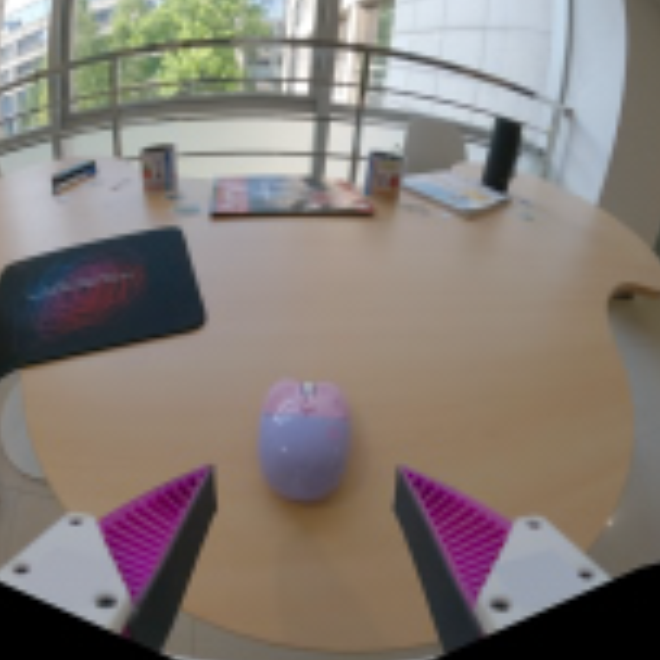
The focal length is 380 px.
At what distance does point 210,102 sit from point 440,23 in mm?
1511

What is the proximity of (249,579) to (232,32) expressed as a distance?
208.9 cm

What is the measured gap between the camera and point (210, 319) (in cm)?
37.4

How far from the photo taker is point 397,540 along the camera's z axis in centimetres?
22.4

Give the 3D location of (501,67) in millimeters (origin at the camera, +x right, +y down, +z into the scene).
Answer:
(1208, -1781, 1908)

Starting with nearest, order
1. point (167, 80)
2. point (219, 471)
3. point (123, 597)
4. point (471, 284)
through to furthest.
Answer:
point (123, 597) < point (219, 471) < point (471, 284) < point (167, 80)

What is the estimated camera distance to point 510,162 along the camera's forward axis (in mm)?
855

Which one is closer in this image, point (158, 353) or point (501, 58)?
point (158, 353)

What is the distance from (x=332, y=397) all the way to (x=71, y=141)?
7.462ft

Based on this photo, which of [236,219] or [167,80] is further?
[167,80]

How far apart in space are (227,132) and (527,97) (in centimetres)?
183.3

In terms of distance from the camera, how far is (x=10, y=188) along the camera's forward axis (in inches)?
27.79

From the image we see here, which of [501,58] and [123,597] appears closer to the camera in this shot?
[123,597]

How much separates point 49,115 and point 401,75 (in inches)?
78.61

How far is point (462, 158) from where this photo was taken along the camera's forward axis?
158.4cm

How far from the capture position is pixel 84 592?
0.057 metres

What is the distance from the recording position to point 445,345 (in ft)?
1.268

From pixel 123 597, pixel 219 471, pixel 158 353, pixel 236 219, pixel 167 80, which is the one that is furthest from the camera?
pixel 167 80

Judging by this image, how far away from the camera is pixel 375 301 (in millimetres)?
430

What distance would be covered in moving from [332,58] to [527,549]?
6.779 feet

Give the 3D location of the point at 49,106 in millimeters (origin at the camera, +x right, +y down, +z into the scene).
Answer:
(-1558, -1290, 1399)

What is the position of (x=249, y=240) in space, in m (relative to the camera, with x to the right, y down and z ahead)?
(-0.111, -0.125, 0.512)

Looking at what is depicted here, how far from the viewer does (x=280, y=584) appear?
0.632 ft
